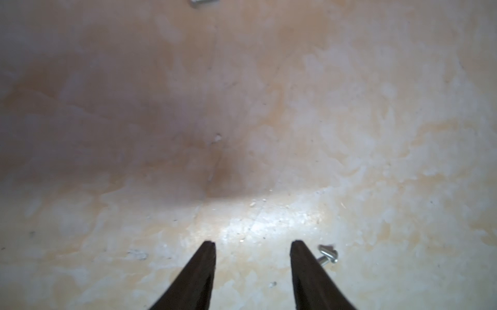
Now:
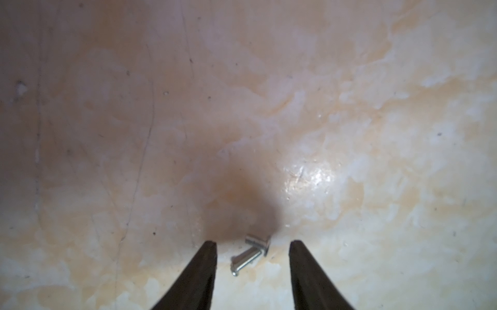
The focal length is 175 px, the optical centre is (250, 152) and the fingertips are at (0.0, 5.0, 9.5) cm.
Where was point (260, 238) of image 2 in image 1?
[329, 251]
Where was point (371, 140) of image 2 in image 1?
[396, 199]
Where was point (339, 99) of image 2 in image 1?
[382, 174]
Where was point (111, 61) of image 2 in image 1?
[270, 133]
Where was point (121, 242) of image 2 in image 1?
[241, 241]
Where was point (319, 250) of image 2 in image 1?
[361, 265]
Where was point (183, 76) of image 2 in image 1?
[306, 148]
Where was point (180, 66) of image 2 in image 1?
[306, 142]
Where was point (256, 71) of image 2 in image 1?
[343, 152]
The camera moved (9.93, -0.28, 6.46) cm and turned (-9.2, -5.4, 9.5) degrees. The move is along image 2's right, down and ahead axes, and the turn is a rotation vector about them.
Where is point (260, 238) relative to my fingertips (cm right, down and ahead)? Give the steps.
Same point in image 1: (329, 251)
Lens distortion: small
Without the rotation = (329, 251) rotated by (9.2, 5.4, -9.5) degrees = (356, 206)
Parallax in x = 356 - 260 = 96 px
Pixels from centre = 356 - 250 = 106 px
Depth = (focal length * move right - pixels from centre * move ahead) / parallax = (175 * 9.93 - 106 * 6.46) / 96 = (1737.75 - 684.76) / 96 = 1052.99 / 96 = 11.0 cm
Right of the camera ~ 0.6 cm
Down from the camera ~ 5.0 cm
Offset = (right, down, depth) - fingertips = (0.6, 5.0, 11.0) - (0.0, 5.0, 9.5) = (0.6, 0.0, 1.5) cm
Is that point where the fingertips would close? maybe
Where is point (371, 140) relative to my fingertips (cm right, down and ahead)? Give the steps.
Same point in image 1: (396, 199)
Lens distortion: small
Without the rotation = (396, 199) rotated by (9.2, 5.4, -9.5) degrees = (427, 145)
Parallax in x = 427 - 371 = 56 px
Pixels from centre = 427 - 250 = 177 px
Depth = (focal length * move right - pixels from centre * move ahead) / parallax = (175 * 9.93 - 177 * 6.46) / 56 = (1737.75 - 1143.42) / 56 = 594.33 / 56 = 10.6 cm
Right of the camera = (x - centre x) * depth / focal length = (371 - 250) * 10.6 / 175 = 7.3 cm
Down from the camera = (y - centre y) * depth / focal length = (140 - 152) * 10.6 / 175 = -0.7 cm
Offset = (right, down, depth) - fingertips = (7.3, -0.7, 10.6) - (0.0, 5.0, 9.5) = (7.3, -5.7, 1.1) cm
Is that point where the fingertips would close? no
